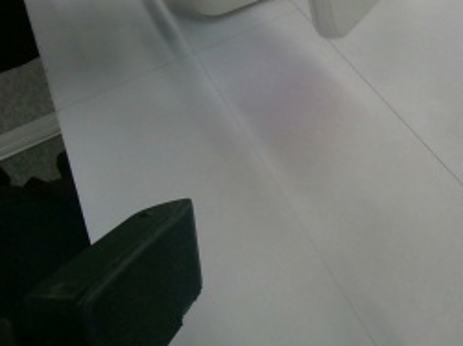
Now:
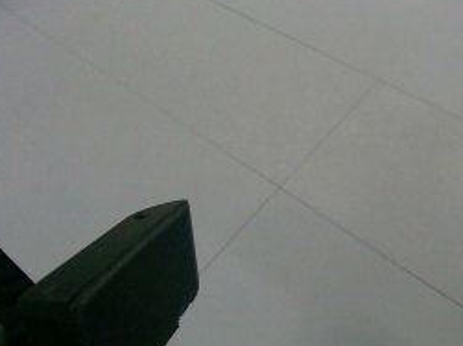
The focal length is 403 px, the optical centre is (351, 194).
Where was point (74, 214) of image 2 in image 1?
out of view
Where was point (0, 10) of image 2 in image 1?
[202, 72]
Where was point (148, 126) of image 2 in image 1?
[306, 278]
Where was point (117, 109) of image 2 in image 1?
[279, 241]
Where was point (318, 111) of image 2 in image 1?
out of view
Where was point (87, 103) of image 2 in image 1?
[251, 221]
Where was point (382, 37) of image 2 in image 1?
out of view
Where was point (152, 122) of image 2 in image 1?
[311, 275]
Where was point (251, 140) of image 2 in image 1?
out of view
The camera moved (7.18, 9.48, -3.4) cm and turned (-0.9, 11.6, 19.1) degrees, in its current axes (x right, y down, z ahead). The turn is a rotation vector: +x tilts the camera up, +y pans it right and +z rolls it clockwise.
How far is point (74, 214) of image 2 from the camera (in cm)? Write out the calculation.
Match in image 1: out of view, so can't triangulate
Depth ≈ 21.3 cm
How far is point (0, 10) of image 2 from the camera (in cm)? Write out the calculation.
Match in image 1: (202, 72)
Lens distortion: small
Without the rotation = (202, 72) rotated by (0.9, -11.6, -19.1) degrees = (62, 127)
Shift in y = 127 − 10 = 117 px
Pixels from centre = 127 − 194 = -67 px
Depth = (focal length × move down − pixels from centre × move ahead) ÷ shift = (403 × 9.48 − (-67) × (-3.4)) ÷ 117 = (3820.44 − 227.8) ÷ 117 = 3592.64 ÷ 117 = 30.7 cm
